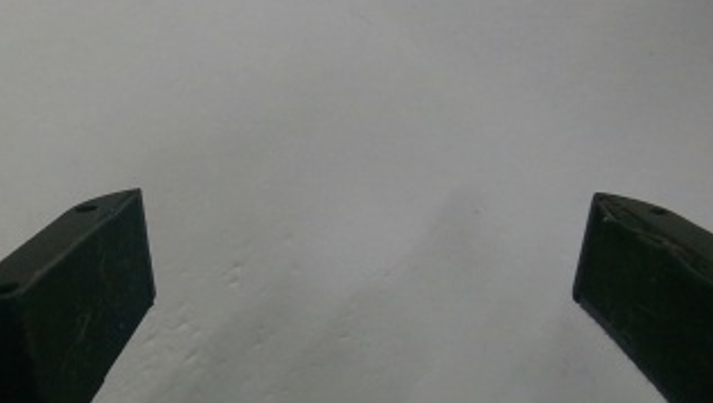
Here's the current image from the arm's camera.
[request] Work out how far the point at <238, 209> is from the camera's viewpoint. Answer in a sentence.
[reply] The z-distance from the camera to the point at <238, 209> is 0.143m.
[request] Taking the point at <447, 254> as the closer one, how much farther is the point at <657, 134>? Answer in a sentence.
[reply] The difference in camera distance, the point at <657, 134> minus the point at <447, 254>, is 0.026m.
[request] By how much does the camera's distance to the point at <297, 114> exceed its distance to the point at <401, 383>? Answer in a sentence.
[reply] How much farther the point at <297, 114> is than the point at <401, 383> from the camera: 0.041m.
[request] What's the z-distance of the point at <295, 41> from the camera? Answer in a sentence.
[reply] The estimated depth of the point at <295, 41> from the camera is 0.179m.
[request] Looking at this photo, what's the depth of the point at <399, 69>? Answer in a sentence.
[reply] The distance from the camera to the point at <399, 69> comes out to 0.174m.
